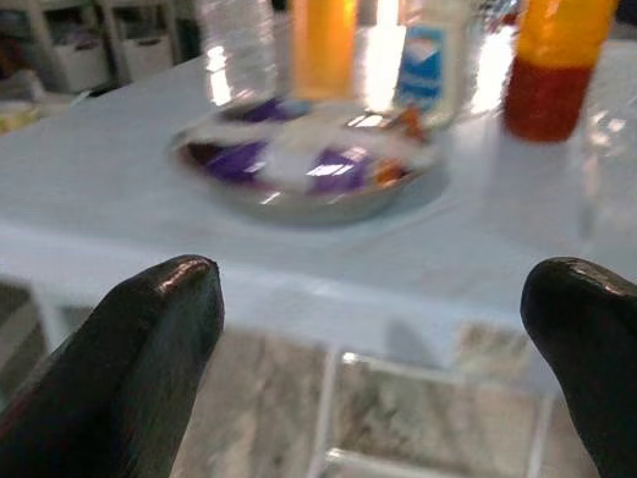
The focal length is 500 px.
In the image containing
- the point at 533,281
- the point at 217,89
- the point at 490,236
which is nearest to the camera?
the point at 533,281

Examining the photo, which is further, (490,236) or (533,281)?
(490,236)

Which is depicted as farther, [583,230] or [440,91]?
[440,91]

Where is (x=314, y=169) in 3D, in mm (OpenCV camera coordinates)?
(-2, -41, 295)

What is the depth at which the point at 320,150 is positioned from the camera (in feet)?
0.976

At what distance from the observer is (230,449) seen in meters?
0.941

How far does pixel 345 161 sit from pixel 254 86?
232 millimetres

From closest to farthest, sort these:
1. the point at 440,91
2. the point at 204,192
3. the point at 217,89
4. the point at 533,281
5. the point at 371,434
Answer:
1. the point at 533,281
2. the point at 204,192
3. the point at 440,91
4. the point at 217,89
5. the point at 371,434

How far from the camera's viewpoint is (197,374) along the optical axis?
91mm

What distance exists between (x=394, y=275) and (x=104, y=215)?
180mm

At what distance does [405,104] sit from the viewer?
44.0 cm

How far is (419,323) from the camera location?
0.247m

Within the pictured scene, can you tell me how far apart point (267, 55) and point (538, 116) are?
0.829 ft

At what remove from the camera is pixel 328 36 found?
42.1 cm

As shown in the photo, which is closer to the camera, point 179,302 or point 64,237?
point 179,302

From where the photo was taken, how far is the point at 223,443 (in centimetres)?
95.2

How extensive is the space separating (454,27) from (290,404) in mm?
822

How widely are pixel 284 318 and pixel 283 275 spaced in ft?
0.084

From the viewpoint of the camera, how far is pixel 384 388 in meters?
1.023

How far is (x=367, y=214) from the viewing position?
0.972ft

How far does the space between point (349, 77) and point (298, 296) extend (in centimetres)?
25.8

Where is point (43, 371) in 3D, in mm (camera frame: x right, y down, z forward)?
(-34, 16, 62)

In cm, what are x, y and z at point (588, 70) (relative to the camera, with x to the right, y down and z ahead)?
(21.0, -13.2, 37.8)
